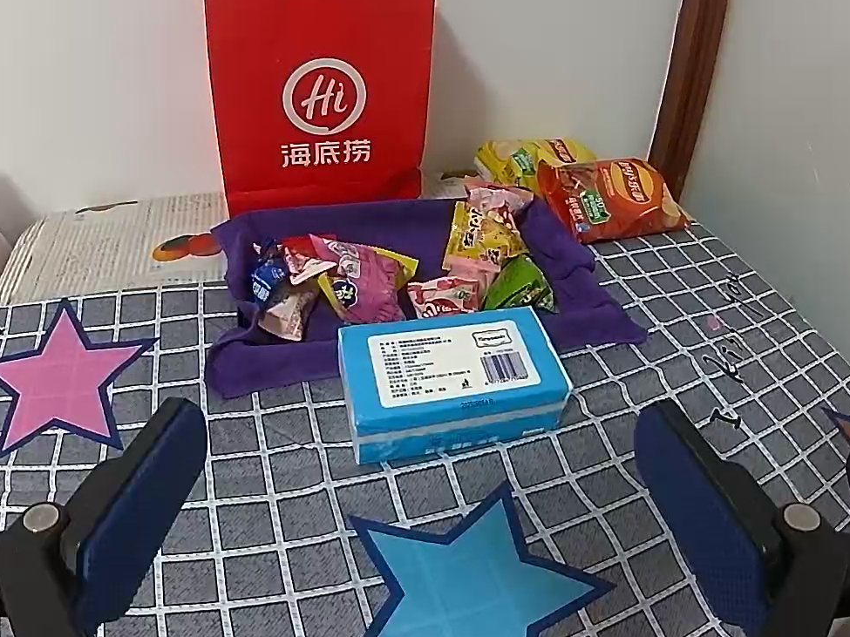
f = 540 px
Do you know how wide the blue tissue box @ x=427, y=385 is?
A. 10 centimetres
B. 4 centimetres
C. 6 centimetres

A

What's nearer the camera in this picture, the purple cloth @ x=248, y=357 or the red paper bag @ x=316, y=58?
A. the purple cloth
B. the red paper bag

A

